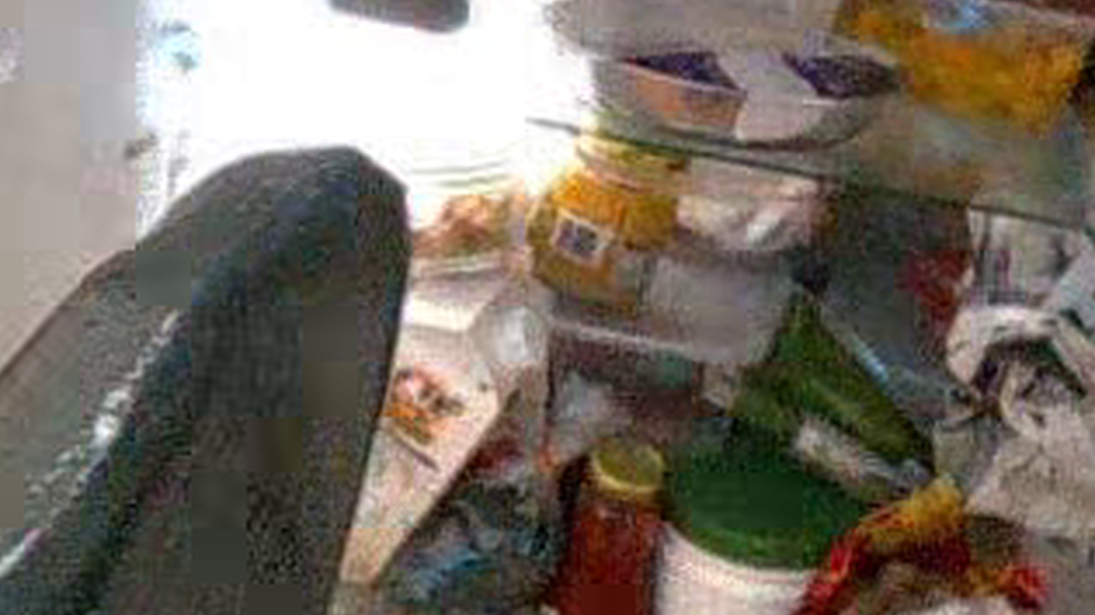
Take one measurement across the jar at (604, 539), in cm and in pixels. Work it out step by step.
Physical size: about 3.9 cm
Edges: (570, 535), (656, 545)
Size in pixels = sqrt((656 - 570)^2 + (545 - 535)^2) = 87 px
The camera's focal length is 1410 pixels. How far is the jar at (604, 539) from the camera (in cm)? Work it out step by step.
Distance = focal length * physical size / size in pixels = 1410 * 3.9 / 87 = 63.2 cm
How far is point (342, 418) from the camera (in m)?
0.090
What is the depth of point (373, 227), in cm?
9.5
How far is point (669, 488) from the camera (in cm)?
63.1
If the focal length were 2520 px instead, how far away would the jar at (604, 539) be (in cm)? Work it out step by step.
Distance = focal length * physical size / size in pixels = 2520 * 3.9 / 87 = 113.0 cm
